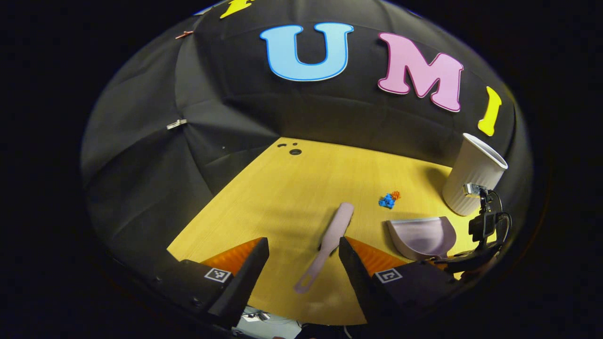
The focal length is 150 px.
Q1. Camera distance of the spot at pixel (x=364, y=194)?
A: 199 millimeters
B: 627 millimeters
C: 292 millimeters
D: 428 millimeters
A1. D

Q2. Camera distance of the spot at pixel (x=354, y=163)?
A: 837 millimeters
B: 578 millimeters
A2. B

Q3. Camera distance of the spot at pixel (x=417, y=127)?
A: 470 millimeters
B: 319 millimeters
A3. A

